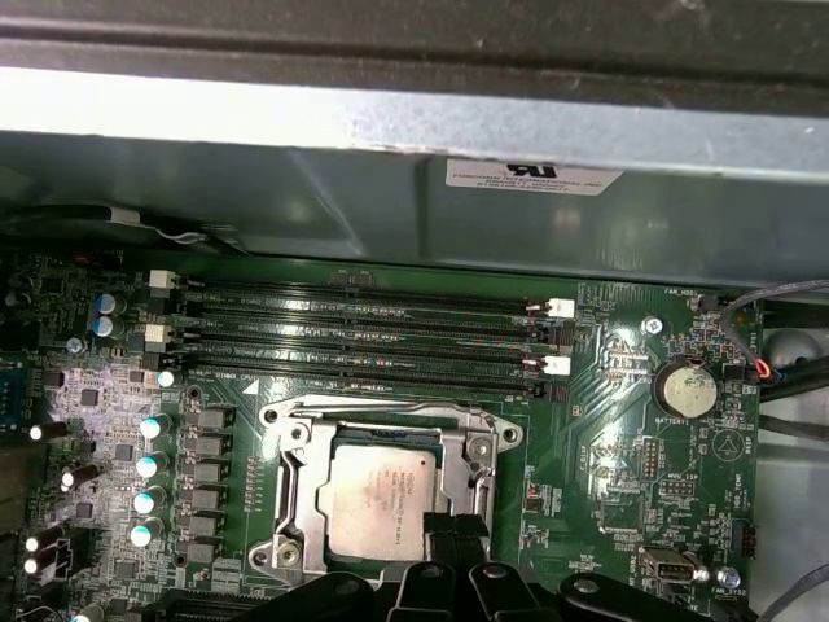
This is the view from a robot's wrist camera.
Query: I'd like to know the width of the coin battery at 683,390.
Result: Close to 23 mm.
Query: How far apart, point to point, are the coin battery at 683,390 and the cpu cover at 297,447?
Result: About 148 mm apart.
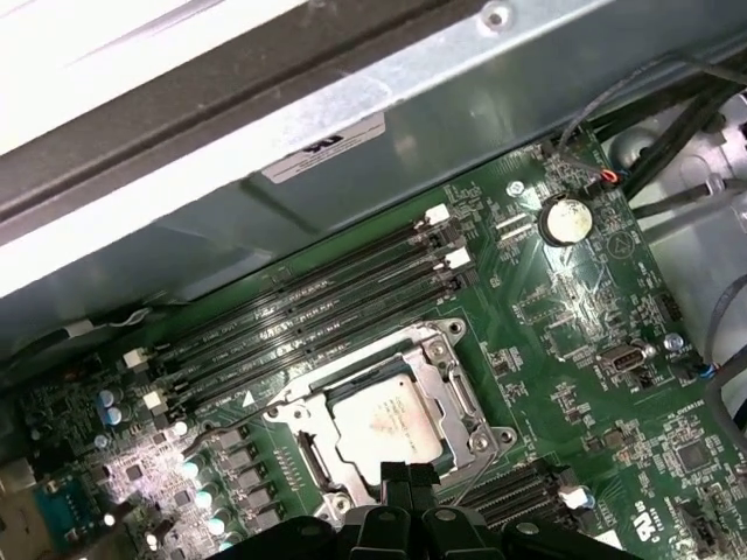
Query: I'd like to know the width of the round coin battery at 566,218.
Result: Close to 24 mm.
